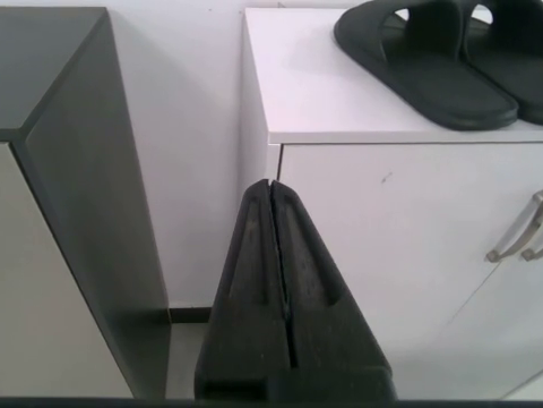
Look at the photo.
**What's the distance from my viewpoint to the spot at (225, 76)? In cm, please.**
Approximately 50.0 cm.

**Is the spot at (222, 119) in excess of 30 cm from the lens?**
Yes.

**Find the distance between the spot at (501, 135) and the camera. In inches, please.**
Approximately 11.6 in.

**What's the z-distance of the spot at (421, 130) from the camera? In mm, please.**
Approximately 290 mm.

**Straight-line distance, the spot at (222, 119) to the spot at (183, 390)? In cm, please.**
Approximately 58.2 cm.

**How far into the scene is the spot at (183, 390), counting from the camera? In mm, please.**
Approximately 769 mm.

